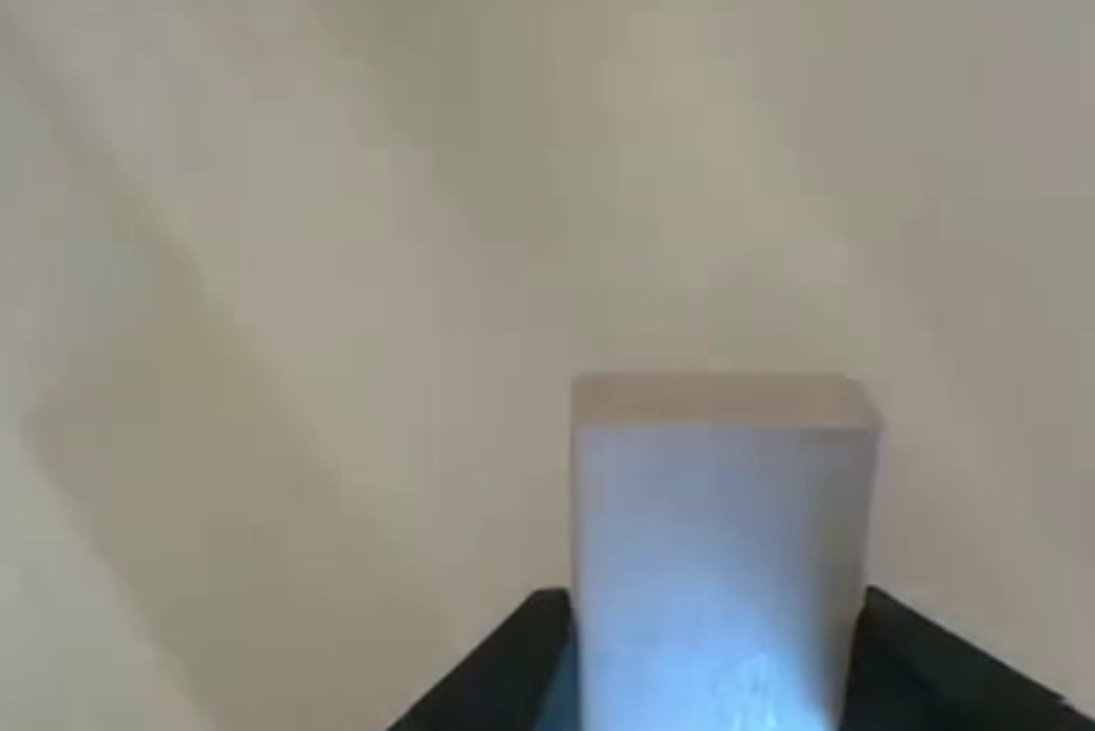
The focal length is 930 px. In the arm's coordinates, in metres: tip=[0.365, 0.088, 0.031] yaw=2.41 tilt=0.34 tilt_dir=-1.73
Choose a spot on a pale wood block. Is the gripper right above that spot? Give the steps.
Pale wood block: pixel (726, 583)
Spot straight below the gripper: (704, 638)
Error right in the image: about 0.003 m
Error up in the image: about 0.009 m
Image right, in the arm's axes = (cos(yaw), sin(yaw)) = (cos(2.41), sin(2.41)) = (-0.744, 0.668)
Image up, in the arm's axes = (-sin(yaw), cos(yaw)) = (-0.668, -0.744)
Move = error right * image right + error up * image up = 0.003 * (-0.744, 0.668) + 0.009 * (-0.668, -0.744) = (-0.008, -0.005) m
Goal = tip + move = (0.365, 0.088) + (-0.008, -0.005) = (0.357, 0.083) m
Length of the move = sqrt((-0.008)^2 + (-0.005)^2) = 0.009 m
Lined up (within 0.02 m)? 0.009 < 0.02, so yes
